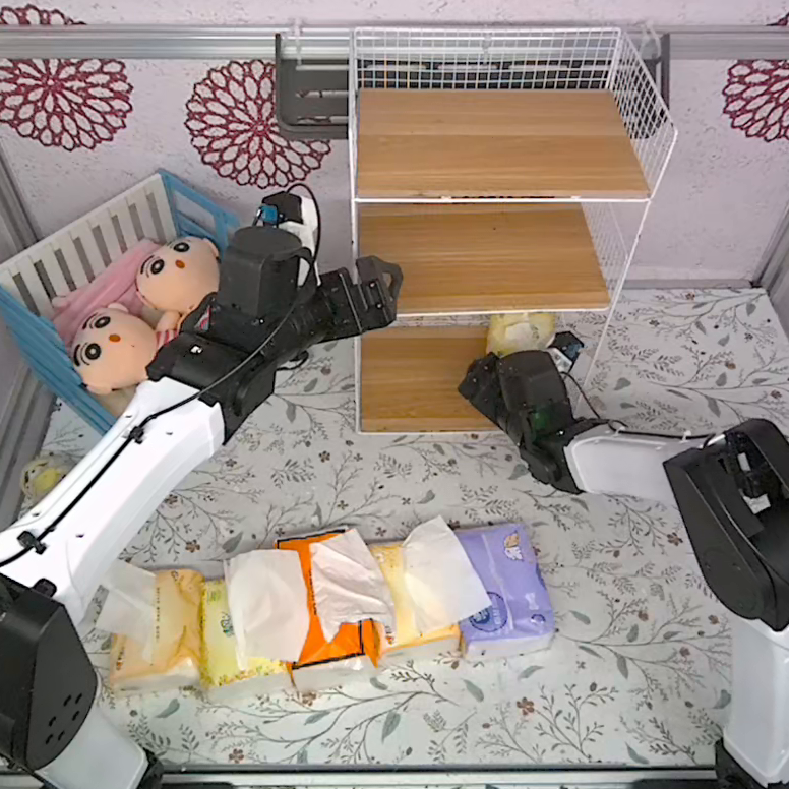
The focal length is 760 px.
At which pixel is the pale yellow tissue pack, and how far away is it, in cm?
(431, 589), 85.3 cm
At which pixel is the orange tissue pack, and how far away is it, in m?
(349, 606), 0.799 m
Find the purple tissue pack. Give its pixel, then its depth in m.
(522, 610), 0.850 m
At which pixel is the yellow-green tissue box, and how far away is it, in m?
(251, 615), 0.822 m
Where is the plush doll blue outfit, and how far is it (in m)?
(189, 276), 1.023 m
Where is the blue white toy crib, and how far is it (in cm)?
(31, 283), 100.5 cm
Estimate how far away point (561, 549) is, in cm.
95.0
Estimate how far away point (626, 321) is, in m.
1.200
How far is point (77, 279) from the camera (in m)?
1.073
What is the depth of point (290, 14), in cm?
94.1
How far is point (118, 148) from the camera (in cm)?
108.6
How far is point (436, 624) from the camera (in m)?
0.836
